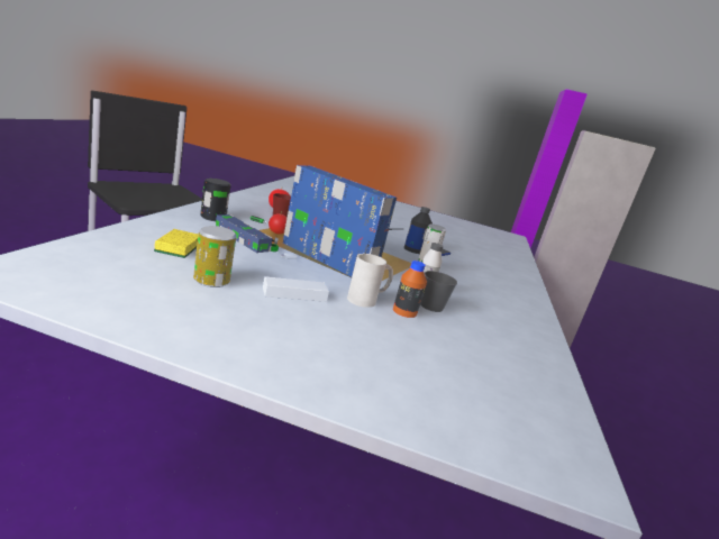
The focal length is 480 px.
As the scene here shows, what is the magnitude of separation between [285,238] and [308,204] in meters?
0.13

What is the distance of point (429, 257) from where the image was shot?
1194mm

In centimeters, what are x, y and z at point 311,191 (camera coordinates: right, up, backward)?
(-12.4, 20.3, -124.7)

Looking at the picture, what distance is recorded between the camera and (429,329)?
1.03 meters

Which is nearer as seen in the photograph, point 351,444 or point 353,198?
point 351,444

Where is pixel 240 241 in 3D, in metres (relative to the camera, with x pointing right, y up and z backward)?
(-0.310, 0.072, -1.254)

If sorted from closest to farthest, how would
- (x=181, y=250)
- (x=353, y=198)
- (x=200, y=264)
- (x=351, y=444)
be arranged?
(x=351, y=444) → (x=200, y=264) → (x=181, y=250) → (x=353, y=198)

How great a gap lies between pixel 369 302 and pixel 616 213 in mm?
1499

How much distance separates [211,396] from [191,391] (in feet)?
0.24

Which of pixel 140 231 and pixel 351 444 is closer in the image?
pixel 351 444

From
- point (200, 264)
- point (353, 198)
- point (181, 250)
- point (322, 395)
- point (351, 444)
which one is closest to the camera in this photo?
point (351, 444)

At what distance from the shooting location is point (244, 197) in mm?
1717

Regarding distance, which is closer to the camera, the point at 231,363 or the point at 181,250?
the point at 231,363

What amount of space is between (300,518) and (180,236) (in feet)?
2.67

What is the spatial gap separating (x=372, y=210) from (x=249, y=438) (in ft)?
2.86

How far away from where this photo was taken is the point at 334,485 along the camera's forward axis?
142.8 centimetres

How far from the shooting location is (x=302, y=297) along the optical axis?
1016 mm

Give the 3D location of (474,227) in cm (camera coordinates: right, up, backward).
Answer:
(51.7, 18.9, -214.9)

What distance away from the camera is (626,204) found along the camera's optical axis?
203.2 cm

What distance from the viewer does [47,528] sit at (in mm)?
1112

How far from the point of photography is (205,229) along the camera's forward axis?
0.96m

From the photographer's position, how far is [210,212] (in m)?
1.36

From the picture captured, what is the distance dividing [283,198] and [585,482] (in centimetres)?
117.6
